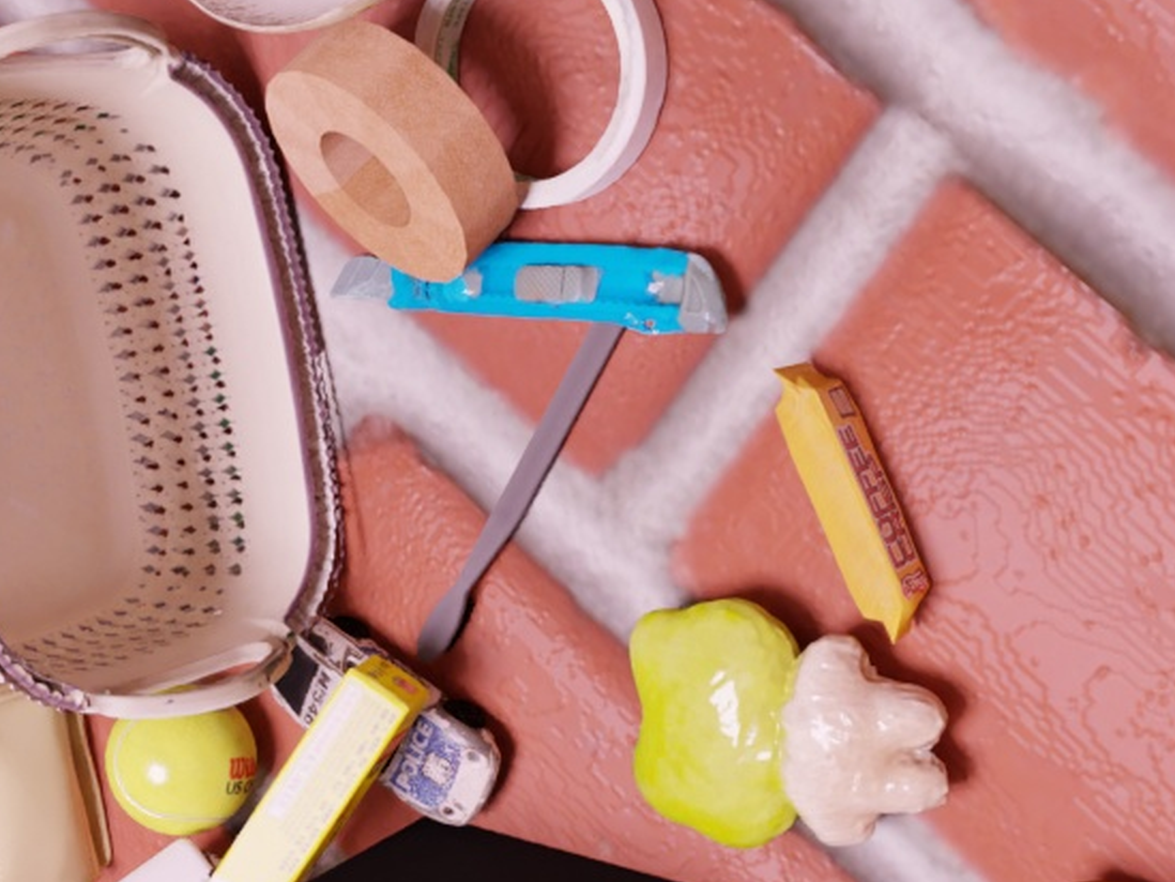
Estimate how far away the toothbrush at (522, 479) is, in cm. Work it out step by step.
Edge pixels: (612, 325), (423, 662)
True span across the line of sight ≈ 14.6 cm
Apparent span = sqrt((612 - 423)^2 + (662 - 325)^2) = 386 px
Focal length ≈ 1960 px
Distance from the camera = focal length * true span / apparent span = 1960 * 14.6 / 386 = 74.1 cm
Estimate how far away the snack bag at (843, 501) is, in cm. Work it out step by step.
Edge pixels: (797, 364), (909, 629)
True span across the line of sight ≈ 9.6 cm
Apparent span = sqrt((909 - 797)^2 + (629 - 364)^2) = 288 px
Distance from the camera = focal length * true span / apparent span = 1960 * 9.6 / 288 = 65.3 cm
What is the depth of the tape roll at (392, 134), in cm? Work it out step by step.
Edge pixels: (299, 53), (486, 248)
True span across the line of sight ≈ 9.5 cm
Apparent span = sqrt((486 - 299)^2 + (248 - 53)^2) = 270 px
Distance from the camera = focal length * true span / apparent span = 1960 * 9.5 / 270 = 69.0 cm
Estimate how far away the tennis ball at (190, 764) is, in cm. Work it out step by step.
Edge pixels: (104, 771), (259, 771)
True span across the line of sight ≈ 6.7 cm
Apparent span = 259 - 104 = 155 px
Distance from the camera = focal length * true span / apparent span = 1960 * 6.7 / 155 = 84.7 cm
